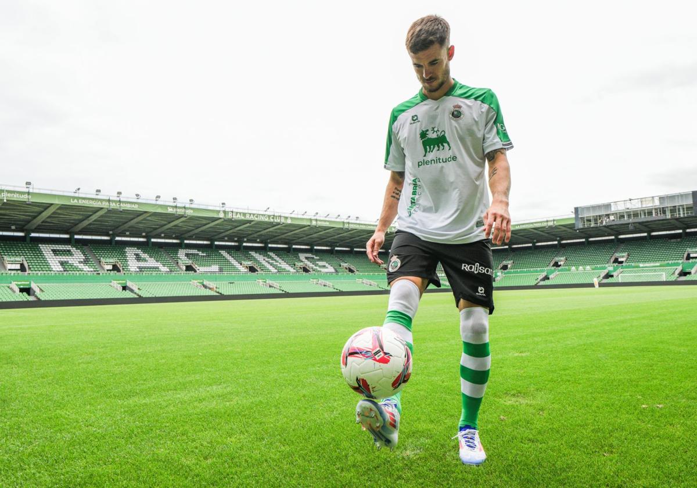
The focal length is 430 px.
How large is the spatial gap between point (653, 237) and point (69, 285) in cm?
5657

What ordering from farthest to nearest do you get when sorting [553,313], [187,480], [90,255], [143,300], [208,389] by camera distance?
[90,255]
[143,300]
[553,313]
[208,389]
[187,480]

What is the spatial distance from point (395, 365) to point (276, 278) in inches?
1524

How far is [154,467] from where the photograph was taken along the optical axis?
7.27 ft

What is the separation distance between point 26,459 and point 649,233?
2306 inches

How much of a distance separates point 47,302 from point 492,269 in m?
28.5

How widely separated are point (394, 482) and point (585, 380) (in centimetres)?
269

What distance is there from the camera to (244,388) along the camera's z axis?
3.84 m

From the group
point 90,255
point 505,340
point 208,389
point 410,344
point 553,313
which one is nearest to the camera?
point 410,344

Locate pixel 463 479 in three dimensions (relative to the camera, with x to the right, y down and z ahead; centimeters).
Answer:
(55, 112, 205)

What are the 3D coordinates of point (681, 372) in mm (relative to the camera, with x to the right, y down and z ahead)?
(3163, 1218, 4082)

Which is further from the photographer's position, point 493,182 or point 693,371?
point 693,371

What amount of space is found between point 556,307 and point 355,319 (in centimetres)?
692

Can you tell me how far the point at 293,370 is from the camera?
461cm

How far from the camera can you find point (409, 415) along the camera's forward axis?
3.01m

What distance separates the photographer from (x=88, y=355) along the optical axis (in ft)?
19.0

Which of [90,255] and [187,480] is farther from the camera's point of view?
[90,255]

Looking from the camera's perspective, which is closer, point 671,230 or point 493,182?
point 493,182

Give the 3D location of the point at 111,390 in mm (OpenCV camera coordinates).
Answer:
(-2133, 1318, 3857)

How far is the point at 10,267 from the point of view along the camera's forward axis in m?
30.9

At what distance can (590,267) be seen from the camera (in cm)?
4525

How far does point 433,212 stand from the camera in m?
2.78

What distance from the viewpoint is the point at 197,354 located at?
5871mm
